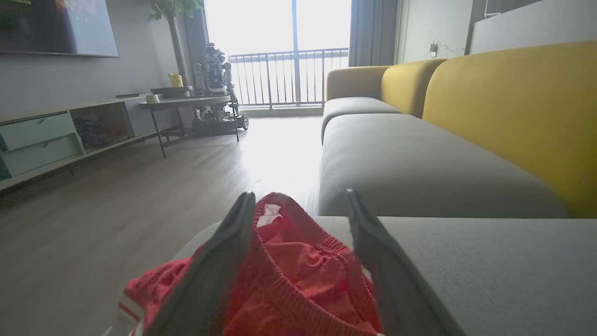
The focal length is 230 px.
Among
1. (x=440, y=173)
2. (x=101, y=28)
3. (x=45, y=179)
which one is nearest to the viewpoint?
(x=440, y=173)

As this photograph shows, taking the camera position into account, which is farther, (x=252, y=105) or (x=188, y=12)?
(x=252, y=105)

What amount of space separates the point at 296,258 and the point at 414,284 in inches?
5.02

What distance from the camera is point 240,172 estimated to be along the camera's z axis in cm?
161.5

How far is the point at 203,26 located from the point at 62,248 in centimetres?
356.6

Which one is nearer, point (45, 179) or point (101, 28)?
point (45, 179)

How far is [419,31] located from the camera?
7.386 ft

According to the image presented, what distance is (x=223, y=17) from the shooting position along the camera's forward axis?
3509mm

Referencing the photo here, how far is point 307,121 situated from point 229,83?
1144mm

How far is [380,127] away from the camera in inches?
41.97

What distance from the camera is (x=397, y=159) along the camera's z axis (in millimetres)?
665

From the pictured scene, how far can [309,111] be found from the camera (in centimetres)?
371.8

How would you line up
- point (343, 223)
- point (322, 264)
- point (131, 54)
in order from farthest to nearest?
point (131, 54)
point (343, 223)
point (322, 264)

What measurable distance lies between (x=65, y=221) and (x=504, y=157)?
76.67 inches

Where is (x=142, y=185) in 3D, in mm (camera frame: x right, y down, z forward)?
(-1042, 46, 1505)

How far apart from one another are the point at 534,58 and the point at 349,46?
121.63 inches

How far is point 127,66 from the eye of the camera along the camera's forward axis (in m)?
2.402

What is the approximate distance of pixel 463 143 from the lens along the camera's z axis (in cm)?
78.3

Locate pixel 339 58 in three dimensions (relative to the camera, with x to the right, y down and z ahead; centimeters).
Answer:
(63.7, -187.5, 354.2)

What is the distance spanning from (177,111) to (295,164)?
5.985 feet

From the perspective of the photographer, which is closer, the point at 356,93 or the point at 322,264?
the point at 322,264

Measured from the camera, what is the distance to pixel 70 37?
176.3 centimetres

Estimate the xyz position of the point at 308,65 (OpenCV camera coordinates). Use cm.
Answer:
(16.7, -181.9, 364.4)
